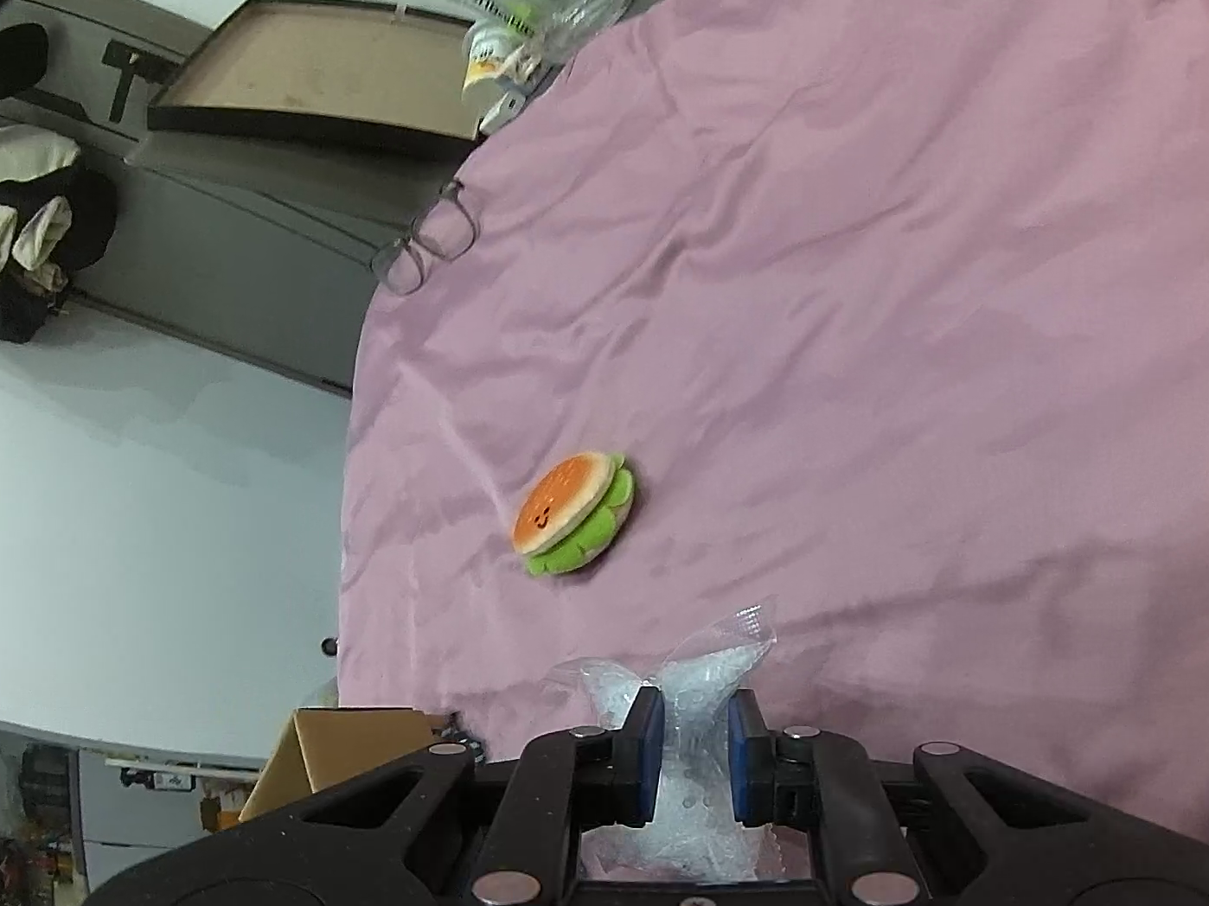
Input: Given the burger plush seen at <571, 518>, is the cardboard box seen at <325, 748> left or right of it in the image?
Output: left
Input: Assess: is the burger plush seen at <571, 518> narrow enough for a finger spread of 30mm? (yes/no)
Output: No.
Input: To bring the cardboard box seen at <325, 748> over to the burger plush seen at <571, 518>, does the robot need to move it down or up in the image?
Output: up
